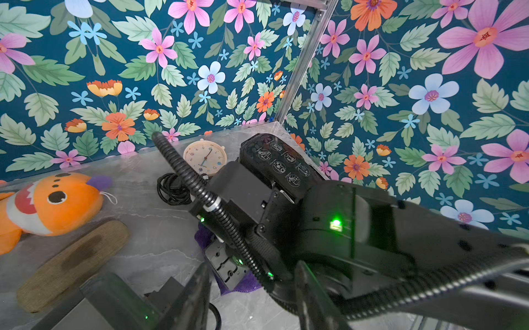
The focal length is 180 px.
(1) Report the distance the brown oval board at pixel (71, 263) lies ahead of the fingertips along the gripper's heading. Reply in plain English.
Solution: 151 mm or so.
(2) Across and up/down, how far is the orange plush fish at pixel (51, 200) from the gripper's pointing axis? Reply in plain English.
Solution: Aligning the claw with the orange plush fish at pixel (51, 200) in the end effector's frame takes 347 mm left and 102 mm down.
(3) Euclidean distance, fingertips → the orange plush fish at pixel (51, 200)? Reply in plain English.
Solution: About 410 mm from the orange plush fish at pixel (51, 200).
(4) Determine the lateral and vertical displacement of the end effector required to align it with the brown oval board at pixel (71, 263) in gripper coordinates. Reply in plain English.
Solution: In gripper coordinates, pointing the fingers straight at the brown oval board at pixel (71, 263) calls for a shift of 319 mm left and 197 mm down.
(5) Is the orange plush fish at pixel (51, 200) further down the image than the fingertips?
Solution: No.
